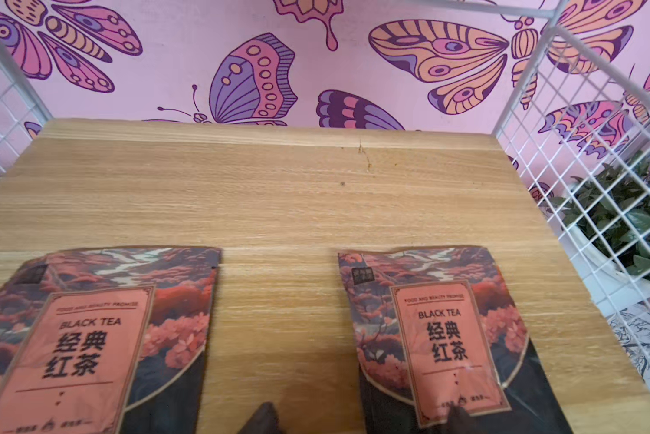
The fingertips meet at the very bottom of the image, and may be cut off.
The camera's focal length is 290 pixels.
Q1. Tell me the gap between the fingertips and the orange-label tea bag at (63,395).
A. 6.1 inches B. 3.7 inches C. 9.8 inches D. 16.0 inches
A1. B.

